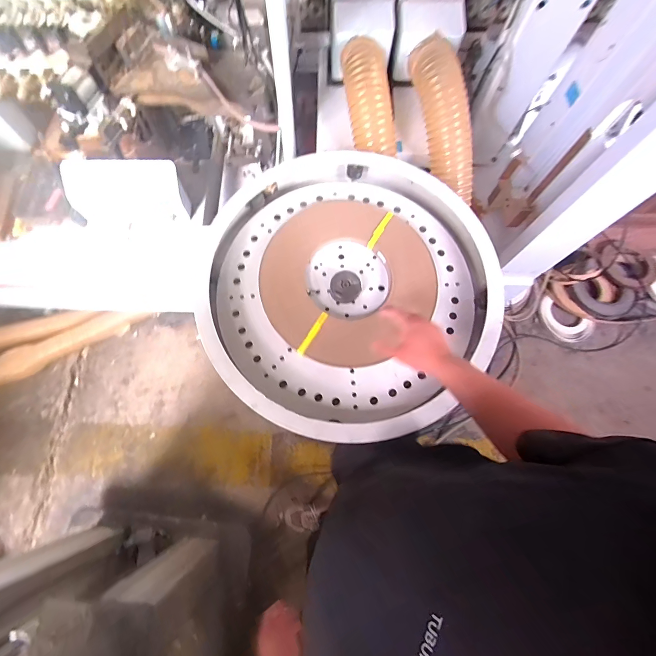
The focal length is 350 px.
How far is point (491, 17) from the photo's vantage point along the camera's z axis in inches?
43.52

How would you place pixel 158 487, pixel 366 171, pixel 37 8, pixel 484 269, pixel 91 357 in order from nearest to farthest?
1. pixel 484 269
2. pixel 366 171
3. pixel 37 8
4. pixel 158 487
5. pixel 91 357

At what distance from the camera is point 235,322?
75.9 cm

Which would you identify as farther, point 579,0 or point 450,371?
point 579,0

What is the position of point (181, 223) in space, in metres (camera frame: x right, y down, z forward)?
(-0.539, -0.384, 1.231)

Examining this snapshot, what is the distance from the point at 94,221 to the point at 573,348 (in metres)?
2.050

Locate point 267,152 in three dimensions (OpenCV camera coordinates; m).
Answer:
(-0.223, -0.639, 1.242)

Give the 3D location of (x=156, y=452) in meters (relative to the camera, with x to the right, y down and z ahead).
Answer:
(-0.761, 0.551, 1.479)

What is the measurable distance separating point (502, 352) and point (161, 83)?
66.64 inches

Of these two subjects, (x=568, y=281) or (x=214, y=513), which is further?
(x=568, y=281)

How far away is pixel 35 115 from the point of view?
138.2 cm

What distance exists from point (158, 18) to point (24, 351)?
1.515 meters

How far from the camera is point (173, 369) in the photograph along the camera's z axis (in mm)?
1631

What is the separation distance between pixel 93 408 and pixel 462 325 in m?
1.631

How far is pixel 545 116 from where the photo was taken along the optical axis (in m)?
1.159

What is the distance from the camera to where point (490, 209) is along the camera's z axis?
1.279 meters

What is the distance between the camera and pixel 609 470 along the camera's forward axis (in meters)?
0.277

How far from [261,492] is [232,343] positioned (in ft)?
3.217

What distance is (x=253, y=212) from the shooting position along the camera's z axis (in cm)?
85.1

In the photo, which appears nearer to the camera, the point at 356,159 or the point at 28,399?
the point at 356,159

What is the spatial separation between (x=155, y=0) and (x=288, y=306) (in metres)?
0.968

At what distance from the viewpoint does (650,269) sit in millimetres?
1694

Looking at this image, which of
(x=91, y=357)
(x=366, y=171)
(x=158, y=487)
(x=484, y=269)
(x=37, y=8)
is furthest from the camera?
(x=91, y=357)
